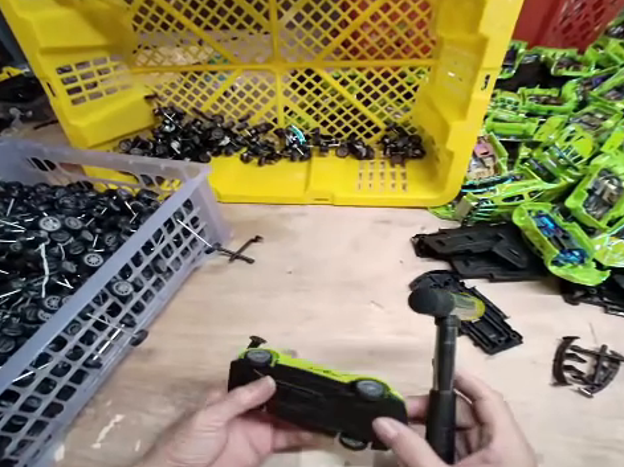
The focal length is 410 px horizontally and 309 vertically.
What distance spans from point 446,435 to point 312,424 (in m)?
0.088

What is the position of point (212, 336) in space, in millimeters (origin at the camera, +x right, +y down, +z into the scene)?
(-101, 140, 398)

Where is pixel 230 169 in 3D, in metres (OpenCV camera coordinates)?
(-0.116, -0.118, 0.606)

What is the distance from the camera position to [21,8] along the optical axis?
0.425 m

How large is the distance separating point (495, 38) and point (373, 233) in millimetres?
260

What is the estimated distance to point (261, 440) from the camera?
0.288m

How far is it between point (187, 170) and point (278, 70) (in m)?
0.276

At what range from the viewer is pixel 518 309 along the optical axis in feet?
1.358

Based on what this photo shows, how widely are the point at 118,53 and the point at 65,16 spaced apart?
105mm

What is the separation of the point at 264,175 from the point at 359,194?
0.141 meters

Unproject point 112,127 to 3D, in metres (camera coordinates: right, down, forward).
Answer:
(-0.262, -0.181, 0.556)

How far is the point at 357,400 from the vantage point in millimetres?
245

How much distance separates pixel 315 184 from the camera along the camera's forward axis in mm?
563

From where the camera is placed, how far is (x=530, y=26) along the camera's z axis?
791 millimetres

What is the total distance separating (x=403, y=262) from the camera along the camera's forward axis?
1.546 feet

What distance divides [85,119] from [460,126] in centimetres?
42.7

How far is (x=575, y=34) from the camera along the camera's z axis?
31.05 inches

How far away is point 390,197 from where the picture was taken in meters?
0.540

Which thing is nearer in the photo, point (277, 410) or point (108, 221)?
point (277, 410)
